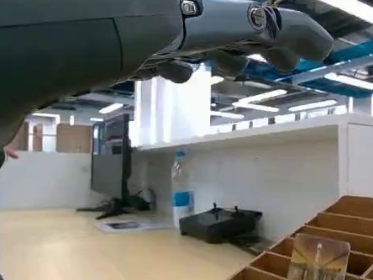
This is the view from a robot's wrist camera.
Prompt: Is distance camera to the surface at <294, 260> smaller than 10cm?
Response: No

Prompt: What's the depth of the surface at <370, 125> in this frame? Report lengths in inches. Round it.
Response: ~20in

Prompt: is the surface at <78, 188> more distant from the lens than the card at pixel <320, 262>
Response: Yes

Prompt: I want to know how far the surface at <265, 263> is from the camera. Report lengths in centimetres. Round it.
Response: ~33cm

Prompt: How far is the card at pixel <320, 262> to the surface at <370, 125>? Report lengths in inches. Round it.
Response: ~12in

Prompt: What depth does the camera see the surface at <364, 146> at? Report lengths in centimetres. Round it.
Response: ~50cm

